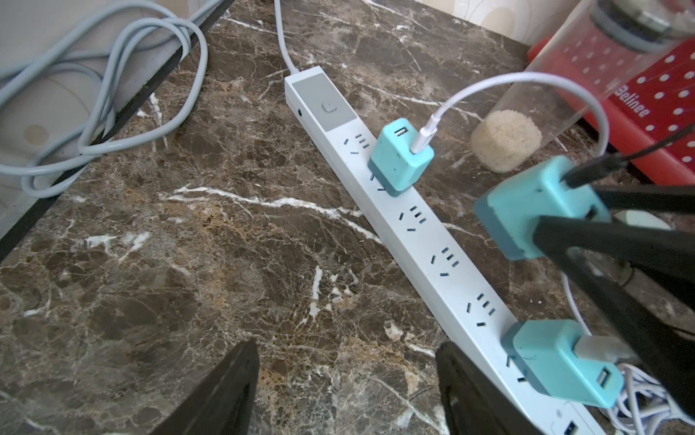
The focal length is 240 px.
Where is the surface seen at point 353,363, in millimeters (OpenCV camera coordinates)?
(7, 106, 188)

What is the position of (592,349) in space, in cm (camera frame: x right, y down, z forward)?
(13.6, 6.8, 13.2)

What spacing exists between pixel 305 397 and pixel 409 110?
29.8cm

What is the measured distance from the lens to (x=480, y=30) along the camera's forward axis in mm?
398

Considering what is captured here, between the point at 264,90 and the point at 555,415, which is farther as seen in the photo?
the point at 264,90

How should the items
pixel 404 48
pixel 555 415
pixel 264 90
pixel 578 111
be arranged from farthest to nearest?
1. pixel 404 48
2. pixel 264 90
3. pixel 578 111
4. pixel 555 415

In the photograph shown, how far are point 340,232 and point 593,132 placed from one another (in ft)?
1.299

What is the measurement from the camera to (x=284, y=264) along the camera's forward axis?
208mm

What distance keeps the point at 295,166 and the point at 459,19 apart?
38.6 cm

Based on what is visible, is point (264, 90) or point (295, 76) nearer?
point (295, 76)

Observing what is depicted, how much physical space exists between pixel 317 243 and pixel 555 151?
0.332 metres

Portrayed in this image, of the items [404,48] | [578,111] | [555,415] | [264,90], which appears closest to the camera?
[555,415]

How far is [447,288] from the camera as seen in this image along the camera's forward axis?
0.622ft

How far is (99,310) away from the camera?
6.95 inches

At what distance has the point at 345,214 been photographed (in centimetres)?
23.4

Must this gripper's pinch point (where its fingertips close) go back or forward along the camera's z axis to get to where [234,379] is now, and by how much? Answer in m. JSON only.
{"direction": "back", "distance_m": 0.017}

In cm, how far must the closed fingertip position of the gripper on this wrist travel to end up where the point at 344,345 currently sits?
10.7

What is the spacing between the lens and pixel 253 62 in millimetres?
291

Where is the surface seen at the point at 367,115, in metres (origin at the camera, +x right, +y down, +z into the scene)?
(0.027, -0.112, 0.288)

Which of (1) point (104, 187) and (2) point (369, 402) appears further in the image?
(1) point (104, 187)

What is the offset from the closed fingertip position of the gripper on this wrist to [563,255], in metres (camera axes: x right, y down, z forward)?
(0.102, -0.034, 0.018)

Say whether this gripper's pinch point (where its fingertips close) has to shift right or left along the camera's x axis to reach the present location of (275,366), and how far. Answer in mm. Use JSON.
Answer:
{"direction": "left", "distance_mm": 51}

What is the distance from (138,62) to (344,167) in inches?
11.61

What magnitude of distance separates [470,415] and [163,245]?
228mm

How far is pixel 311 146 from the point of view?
0.849 ft

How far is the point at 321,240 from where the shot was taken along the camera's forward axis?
0.221 metres

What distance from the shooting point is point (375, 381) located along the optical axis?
186 mm
